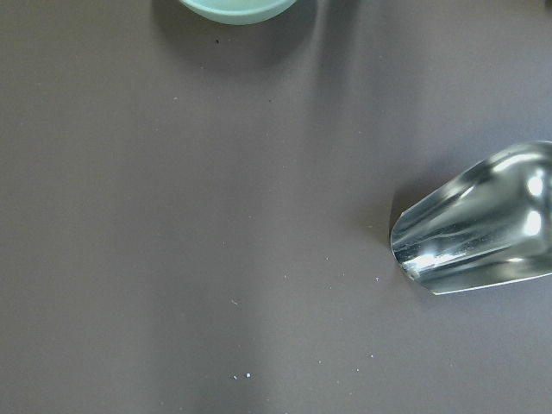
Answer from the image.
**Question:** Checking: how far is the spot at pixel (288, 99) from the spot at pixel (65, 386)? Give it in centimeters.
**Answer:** 30.0 centimeters or so.

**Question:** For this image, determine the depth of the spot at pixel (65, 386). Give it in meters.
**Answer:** It's roughly 0.329 meters from the lens.

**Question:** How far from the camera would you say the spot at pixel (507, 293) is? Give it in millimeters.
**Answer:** That's 322 millimeters.

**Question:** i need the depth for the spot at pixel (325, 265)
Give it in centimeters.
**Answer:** Depth: 32.5 centimeters.

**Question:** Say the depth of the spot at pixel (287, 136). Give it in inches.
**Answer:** The depth is 12.8 inches.

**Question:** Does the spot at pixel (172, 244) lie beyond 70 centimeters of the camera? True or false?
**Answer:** false

